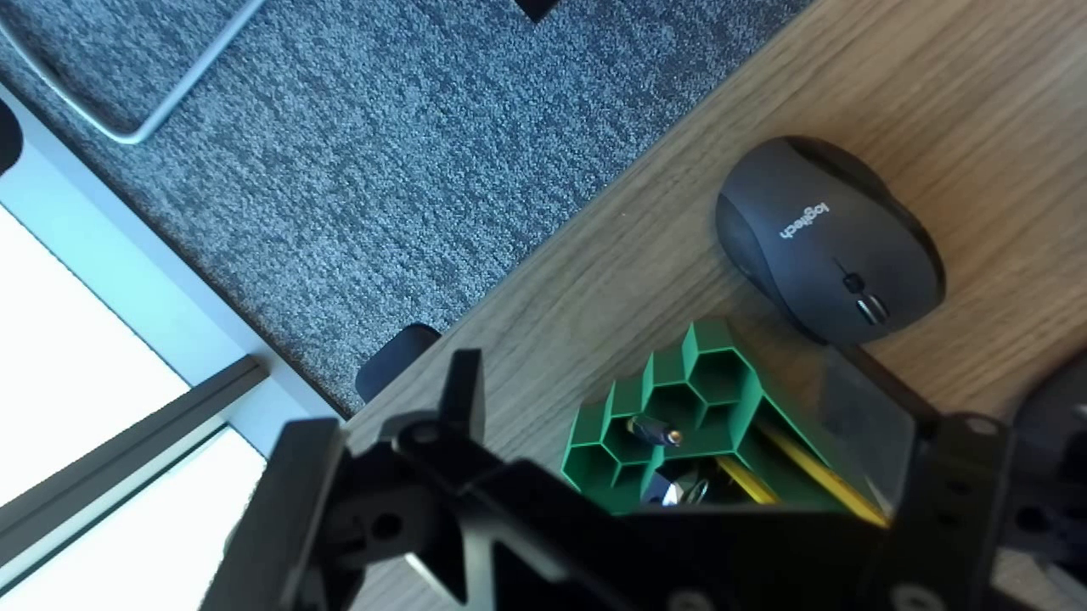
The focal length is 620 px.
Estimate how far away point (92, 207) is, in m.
1.159
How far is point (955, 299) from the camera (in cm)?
28.3
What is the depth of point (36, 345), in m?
1.049
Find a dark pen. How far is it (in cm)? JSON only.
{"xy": [654, 430], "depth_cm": 26.2}
